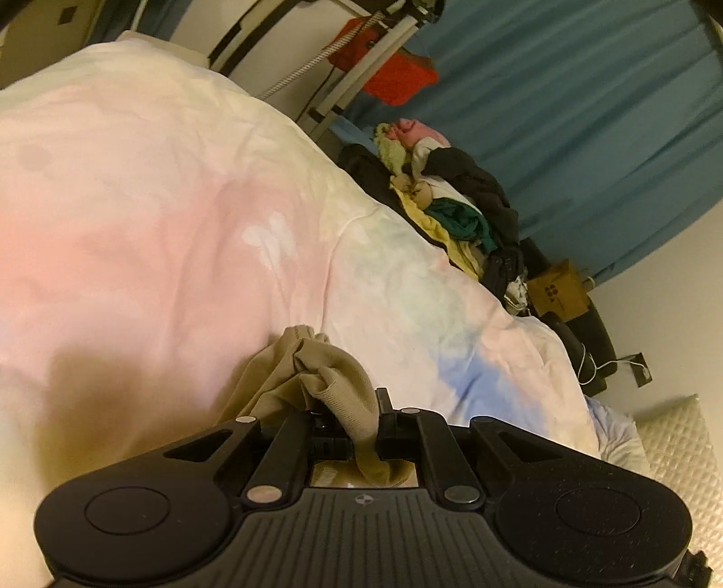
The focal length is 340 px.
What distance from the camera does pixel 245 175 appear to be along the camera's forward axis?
0.311 metres

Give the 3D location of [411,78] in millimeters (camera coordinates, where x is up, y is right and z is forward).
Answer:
(770, 127, 899)

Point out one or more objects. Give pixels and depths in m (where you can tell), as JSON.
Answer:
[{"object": "pastel duvet", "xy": [158, 204], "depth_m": 0.222}, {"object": "quilted pillow", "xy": [678, 448]}]

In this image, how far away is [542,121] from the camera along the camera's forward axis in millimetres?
1163

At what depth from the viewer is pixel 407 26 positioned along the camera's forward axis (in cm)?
69.4

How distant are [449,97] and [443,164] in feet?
1.373

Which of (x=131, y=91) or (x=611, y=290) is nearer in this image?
(x=131, y=91)

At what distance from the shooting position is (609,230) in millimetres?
1448

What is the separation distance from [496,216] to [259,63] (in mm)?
1264

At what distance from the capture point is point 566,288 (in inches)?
58.84

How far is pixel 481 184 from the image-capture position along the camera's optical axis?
1.096 m

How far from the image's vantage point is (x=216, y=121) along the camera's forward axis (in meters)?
0.315

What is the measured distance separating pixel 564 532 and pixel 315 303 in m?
0.276

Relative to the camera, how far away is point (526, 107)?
113.7 centimetres

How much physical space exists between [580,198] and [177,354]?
1759mm

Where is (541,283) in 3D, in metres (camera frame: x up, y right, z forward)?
(0.149, 0.861, 1.563)

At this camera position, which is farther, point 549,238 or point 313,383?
point 549,238

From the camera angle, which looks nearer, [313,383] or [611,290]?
[313,383]
